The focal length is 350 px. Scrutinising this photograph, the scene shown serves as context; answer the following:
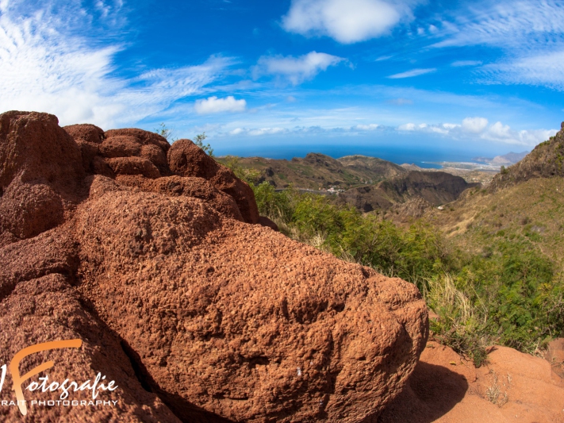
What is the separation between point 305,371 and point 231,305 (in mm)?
609

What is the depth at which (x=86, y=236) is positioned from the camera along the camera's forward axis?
2554 mm

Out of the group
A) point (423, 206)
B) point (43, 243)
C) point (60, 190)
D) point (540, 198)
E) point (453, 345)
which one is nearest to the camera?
point (43, 243)

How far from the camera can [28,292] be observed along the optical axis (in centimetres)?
221

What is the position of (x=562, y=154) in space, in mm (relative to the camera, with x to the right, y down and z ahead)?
(22653, -4611, 28869)

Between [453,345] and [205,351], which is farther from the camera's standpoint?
[453,345]

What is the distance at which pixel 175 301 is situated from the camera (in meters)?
2.12

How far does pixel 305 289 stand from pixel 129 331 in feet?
3.80

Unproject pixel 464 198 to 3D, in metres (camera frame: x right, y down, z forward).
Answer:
(19.59, -1.35, 38.19)

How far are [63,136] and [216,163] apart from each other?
5.48ft

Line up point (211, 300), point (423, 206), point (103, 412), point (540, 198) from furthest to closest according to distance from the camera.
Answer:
1. point (423, 206)
2. point (540, 198)
3. point (211, 300)
4. point (103, 412)

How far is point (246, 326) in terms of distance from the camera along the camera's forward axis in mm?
2118

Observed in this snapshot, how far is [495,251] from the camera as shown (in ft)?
70.1

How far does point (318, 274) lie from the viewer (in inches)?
93.5

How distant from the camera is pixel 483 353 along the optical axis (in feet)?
12.1

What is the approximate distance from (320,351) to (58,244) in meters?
1.97

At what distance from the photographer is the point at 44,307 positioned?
2.09 meters

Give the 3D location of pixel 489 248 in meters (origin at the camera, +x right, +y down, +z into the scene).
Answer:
(13.23, 2.33, 22.65)

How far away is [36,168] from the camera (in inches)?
118

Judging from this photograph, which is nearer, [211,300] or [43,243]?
[211,300]

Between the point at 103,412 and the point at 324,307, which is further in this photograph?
the point at 324,307

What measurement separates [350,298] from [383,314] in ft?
0.77

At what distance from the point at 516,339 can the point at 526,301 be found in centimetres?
93
